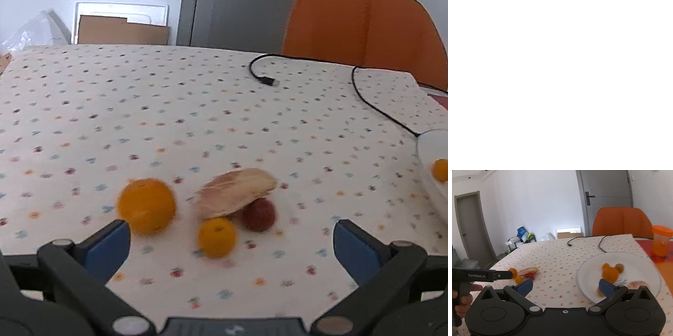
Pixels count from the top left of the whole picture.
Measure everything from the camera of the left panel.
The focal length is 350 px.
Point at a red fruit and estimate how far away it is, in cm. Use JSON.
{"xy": [259, 214], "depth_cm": 23.8}
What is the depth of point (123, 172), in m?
0.270
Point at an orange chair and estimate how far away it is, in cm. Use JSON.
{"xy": [368, 26], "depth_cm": 79.0}
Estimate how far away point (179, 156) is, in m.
0.301
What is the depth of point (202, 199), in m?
0.232
